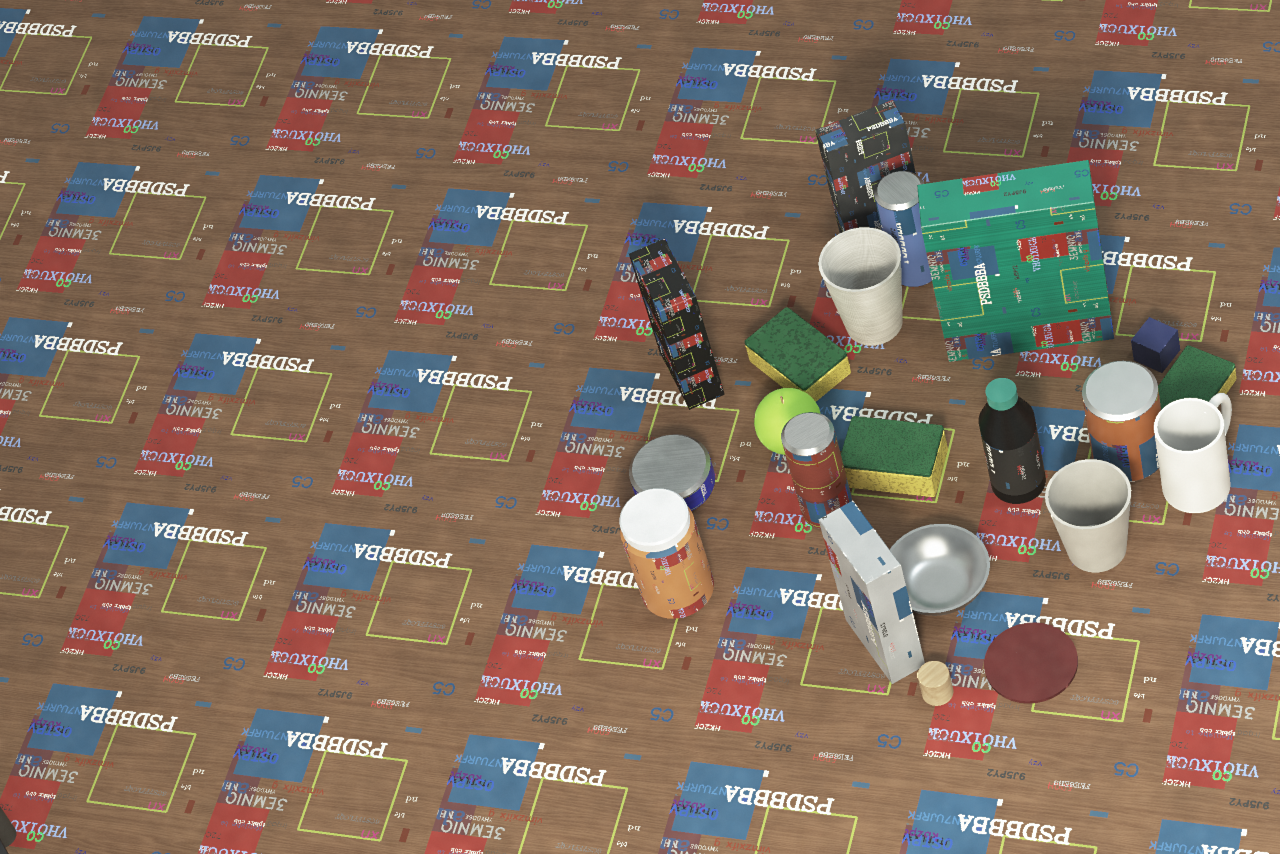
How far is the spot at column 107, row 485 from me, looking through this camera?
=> 3.74 metres
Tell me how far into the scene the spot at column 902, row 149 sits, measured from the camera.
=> 3.63 metres
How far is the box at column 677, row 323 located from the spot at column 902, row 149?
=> 0.31 metres
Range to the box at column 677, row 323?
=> 3.54 metres
